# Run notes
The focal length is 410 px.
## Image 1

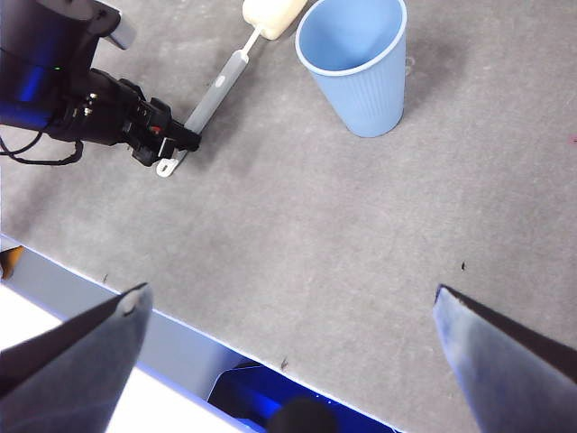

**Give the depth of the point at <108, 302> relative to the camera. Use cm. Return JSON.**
{"result_cm": 11.1}

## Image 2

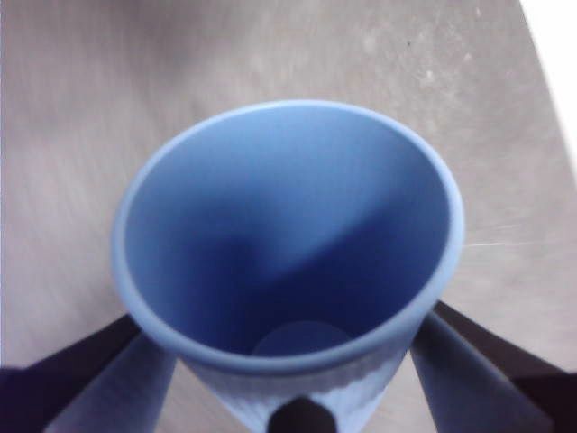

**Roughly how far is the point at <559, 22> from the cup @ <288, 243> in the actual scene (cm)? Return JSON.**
{"result_cm": 58.2}

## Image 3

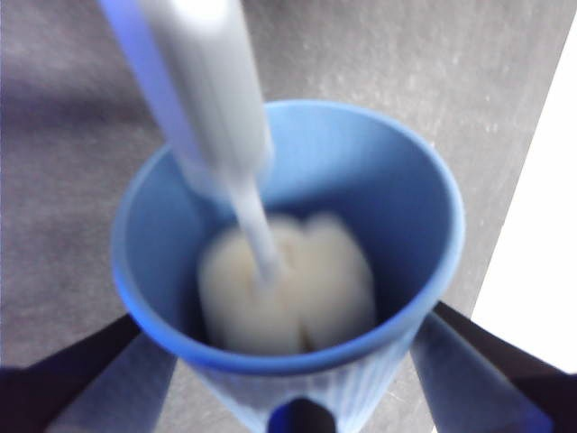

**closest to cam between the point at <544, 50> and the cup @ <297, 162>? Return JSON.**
{"result": "cup @ <297, 162>"}

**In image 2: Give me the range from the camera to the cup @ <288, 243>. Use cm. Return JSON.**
{"result_cm": 14.1}

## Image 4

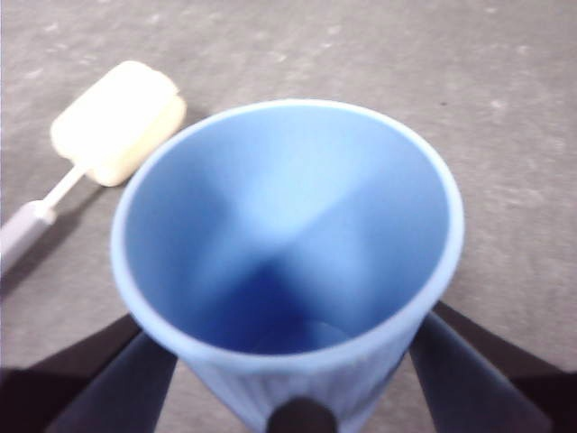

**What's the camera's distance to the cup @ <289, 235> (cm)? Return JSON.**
{"result_cm": 14.0}

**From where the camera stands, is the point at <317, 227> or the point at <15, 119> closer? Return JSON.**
{"result": "point at <317, 227>"}

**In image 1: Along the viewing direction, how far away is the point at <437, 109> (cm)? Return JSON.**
{"result_cm": 36.7}

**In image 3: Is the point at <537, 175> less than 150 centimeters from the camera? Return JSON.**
{"result": true}

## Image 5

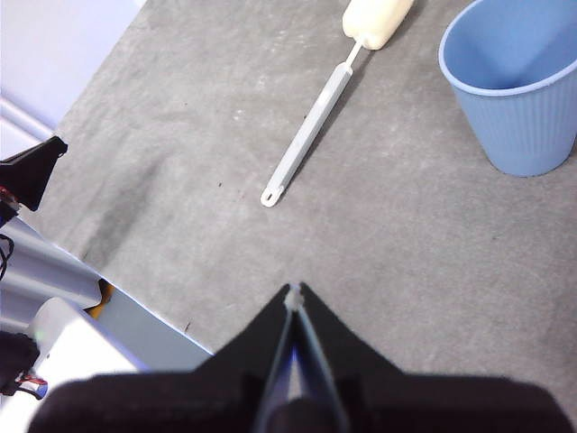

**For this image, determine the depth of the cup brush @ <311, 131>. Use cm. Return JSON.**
{"result_cm": 39.7}

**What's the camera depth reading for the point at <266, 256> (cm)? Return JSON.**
{"result_cm": 37.7}

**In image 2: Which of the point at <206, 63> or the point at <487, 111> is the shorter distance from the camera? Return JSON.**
{"result": "point at <206, 63>"}

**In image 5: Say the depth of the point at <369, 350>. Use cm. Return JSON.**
{"result_cm": 8.9}

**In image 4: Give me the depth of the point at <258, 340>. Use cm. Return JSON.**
{"result_cm": 16.4}

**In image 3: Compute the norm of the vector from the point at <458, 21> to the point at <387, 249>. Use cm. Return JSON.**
{"result_cm": 28.6}

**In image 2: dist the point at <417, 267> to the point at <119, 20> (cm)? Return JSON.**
{"result_cm": 20.8}

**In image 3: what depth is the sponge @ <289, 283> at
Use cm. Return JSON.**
{"result_cm": 10.7}

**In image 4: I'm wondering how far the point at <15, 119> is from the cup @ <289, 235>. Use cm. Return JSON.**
{"result_cm": 28.5}

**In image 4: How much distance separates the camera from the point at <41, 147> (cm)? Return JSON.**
{"result_cm": 29.2}

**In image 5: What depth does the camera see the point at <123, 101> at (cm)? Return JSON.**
{"result_cm": 66.3}

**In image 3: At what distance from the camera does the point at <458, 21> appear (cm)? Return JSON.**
{"result_cm": 33.2}

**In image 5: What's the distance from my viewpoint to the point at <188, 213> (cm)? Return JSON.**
{"result_cm": 45.9}

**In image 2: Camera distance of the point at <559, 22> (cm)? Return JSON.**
{"result_cm": 52.8}

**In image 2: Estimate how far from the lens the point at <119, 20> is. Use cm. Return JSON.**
{"result_cm": 22.0}

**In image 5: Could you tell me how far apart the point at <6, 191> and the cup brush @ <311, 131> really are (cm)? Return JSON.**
{"result_cm": 32.4}

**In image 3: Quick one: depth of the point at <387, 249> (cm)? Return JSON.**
{"result_cm": 12.5}

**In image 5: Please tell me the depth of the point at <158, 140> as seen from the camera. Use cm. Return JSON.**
{"result_cm": 55.8}

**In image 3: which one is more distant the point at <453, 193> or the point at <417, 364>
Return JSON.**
{"result": "point at <417, 364>"}

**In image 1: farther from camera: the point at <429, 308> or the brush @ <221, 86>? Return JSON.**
{"result": "brush @ <221, 86>"}

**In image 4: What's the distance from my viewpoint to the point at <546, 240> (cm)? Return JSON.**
{"result_cm": 23.1}

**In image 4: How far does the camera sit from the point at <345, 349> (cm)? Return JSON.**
{"result_cm": 6.5}

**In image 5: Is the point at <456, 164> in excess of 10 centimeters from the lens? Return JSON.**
{"result": true}

